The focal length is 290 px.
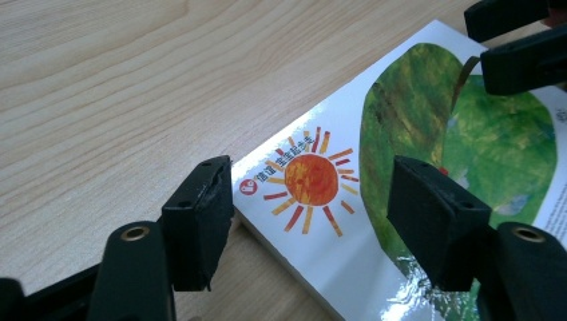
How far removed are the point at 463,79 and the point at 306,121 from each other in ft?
0.31

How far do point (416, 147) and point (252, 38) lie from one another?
11.5cm

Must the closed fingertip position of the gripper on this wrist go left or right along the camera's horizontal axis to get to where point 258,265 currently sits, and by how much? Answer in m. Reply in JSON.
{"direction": "left", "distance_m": 0.019}

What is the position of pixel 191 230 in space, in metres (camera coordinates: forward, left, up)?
(0.067, 0.021, -0.016)

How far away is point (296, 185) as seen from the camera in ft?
0.37

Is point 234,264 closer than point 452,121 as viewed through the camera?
Yes

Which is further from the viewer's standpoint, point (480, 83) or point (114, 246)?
point (480, 83)

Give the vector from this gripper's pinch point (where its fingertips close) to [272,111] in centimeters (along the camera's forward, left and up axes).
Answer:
(3.4, 1.5, 3.2)

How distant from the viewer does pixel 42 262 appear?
0.321 feet

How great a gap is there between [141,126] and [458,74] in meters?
0.17

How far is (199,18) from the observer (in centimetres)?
18.1

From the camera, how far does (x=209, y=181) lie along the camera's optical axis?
0.08m

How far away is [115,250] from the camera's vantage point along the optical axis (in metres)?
0.06

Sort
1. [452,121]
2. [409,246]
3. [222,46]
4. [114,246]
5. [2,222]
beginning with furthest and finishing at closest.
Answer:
[222,46] > [452,121] > [2,222] > [409,246] > [114,246]

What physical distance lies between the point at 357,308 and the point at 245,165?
6.5 cm

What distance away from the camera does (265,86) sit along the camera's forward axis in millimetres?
156

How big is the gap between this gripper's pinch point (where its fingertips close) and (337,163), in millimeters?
15

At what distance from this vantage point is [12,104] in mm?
130

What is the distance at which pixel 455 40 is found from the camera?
0.17 metres

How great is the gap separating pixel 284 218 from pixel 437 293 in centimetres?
5.3

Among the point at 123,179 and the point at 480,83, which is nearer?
the point at 123,179

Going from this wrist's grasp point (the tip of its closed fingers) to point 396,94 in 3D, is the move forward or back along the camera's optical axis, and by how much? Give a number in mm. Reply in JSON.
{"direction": "forward", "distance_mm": 31}

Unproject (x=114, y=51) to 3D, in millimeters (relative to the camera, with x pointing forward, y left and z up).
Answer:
(156, 91, 59)

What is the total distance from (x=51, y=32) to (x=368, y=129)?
176 millimetres

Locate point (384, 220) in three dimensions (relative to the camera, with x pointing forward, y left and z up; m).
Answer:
(0.108, -0.037, -0.022)

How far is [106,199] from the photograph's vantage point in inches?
4.42

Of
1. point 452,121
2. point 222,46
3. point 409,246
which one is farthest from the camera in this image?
point 222,46
